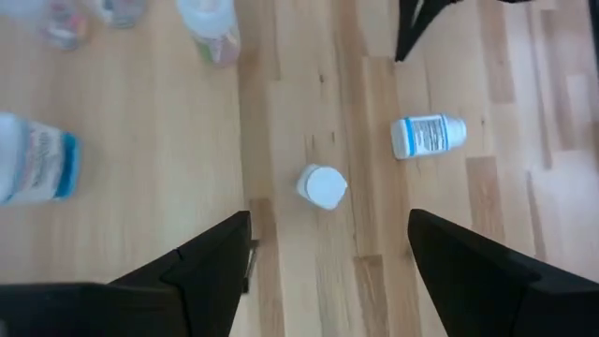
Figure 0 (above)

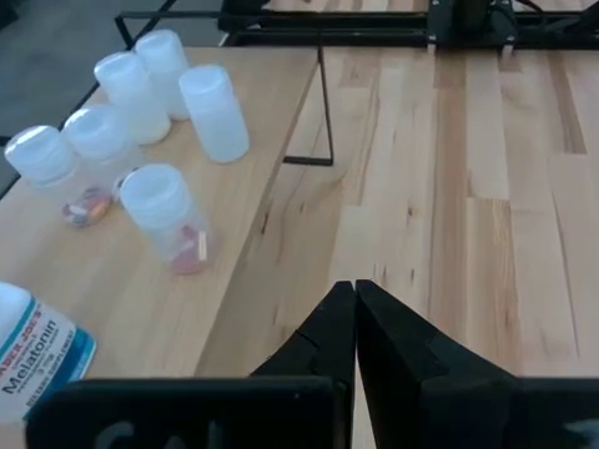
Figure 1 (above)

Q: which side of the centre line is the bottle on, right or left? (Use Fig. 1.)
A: left
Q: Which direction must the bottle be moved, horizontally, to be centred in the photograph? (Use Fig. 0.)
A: left
